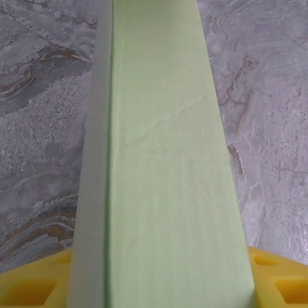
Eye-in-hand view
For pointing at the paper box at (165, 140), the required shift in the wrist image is up.
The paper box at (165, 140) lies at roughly 7.9 centimeters from the camera.
